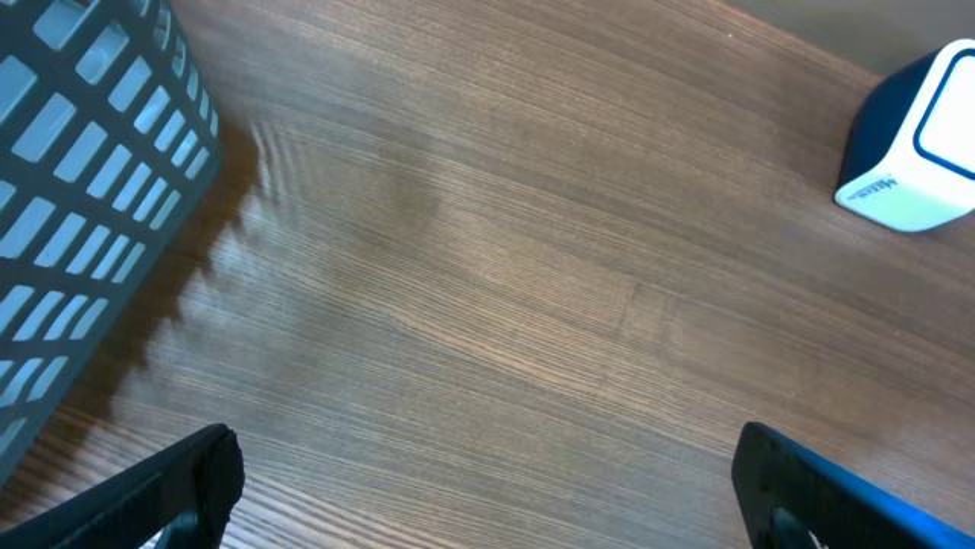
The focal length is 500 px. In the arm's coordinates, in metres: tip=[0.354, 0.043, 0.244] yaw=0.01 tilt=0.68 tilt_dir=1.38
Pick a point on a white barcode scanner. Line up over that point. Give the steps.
White barcode scanner: pixel (908, 165)
Spot straight below the gripper: (428, 398)
Gap right in the image ~ 0.353 m
Gap up in the image ~ 0.172 m
Image right, in the arm's axes = (cos(yaw), sin(yaw)) = (cos(0.01), sin(0.01)) = (1.000, 0.010)
Image up, in the arm's axes = (-sin(yaw), cos(yaw)) = (-0.010, 1.000)
Move = gap right * image right + gap up * image up = 0.353 * (1.000, 0.010) + 0.172 * (-0.010, 1.000) = (0.351, 0.176) m
Target = tip + move = (0.354, 0.043) + (0.351, 0.176) = (0.705, 0.219) m
Distance to move = sqrt(0.351**2 + 0.176**2) = 0.393 m
Already lined up (within 0.02 m)? 0.393 >= 0.02, so no
